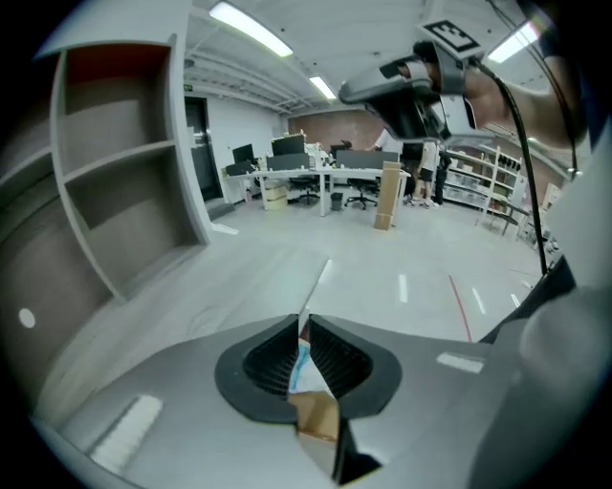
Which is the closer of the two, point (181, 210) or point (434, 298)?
point (181, 210)

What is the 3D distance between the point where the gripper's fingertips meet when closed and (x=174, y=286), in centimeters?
29.2

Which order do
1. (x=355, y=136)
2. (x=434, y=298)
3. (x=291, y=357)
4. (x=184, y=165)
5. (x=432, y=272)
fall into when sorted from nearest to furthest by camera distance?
(x=291, y=357), (x=184, y=165), (x=434, y=298), (x=432, y=272), (x=355, y=136)

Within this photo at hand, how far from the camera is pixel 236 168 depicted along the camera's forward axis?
2.63m

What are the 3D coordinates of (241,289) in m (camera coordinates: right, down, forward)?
(-0.107, 0.076, 0.222)

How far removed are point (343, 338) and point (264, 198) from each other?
3.03m

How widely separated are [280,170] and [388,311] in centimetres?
241.8

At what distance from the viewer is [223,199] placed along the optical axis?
3.15m

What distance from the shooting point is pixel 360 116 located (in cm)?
333.5

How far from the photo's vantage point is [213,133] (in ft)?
7.90

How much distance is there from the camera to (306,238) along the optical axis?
70.51 inches

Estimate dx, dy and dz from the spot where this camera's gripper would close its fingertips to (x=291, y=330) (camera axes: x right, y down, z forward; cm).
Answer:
(-1.8, 0.6, -2.1)

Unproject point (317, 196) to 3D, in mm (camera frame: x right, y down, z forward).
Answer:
(287, -1116, 3238)

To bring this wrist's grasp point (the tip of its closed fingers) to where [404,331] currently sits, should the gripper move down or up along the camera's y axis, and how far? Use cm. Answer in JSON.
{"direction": "down", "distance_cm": 49.4}

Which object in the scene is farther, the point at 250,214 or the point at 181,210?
the point at 250,214

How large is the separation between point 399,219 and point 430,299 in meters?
1.58

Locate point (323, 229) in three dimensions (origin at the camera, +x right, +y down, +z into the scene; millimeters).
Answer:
(247, -198, 1945)

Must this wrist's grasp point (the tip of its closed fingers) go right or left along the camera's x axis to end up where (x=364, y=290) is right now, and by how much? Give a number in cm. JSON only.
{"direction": "right", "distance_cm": 44.6}

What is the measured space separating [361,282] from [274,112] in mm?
5525

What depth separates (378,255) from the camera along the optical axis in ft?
4.52

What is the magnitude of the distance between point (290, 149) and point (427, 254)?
2.40 m

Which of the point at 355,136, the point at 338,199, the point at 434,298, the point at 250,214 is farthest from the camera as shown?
the point at 355,136

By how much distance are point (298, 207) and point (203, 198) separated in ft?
6.99

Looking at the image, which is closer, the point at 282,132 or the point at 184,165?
the point at 184,165

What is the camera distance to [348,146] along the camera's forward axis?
2456 mm

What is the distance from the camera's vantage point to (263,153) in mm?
3863

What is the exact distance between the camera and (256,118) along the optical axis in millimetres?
3241
